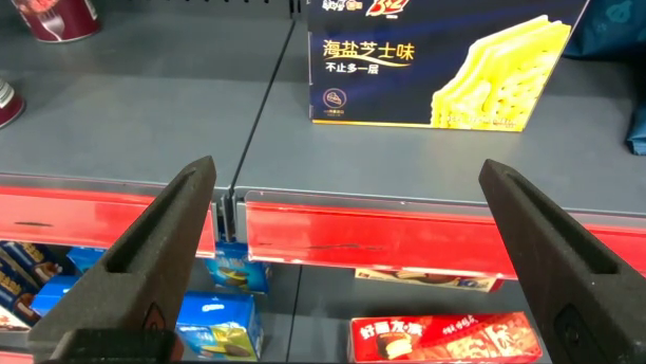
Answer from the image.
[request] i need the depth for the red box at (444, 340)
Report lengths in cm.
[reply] 45.3 centimeters
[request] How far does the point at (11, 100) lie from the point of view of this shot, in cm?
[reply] 27.5 centimeters
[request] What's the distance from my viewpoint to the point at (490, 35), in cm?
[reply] 21.5 centimeters
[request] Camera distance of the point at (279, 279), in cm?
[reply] 63.3 centimeters
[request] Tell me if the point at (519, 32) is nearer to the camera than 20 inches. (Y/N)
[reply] Y
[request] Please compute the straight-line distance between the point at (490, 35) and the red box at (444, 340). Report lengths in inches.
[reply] 15.3 inches
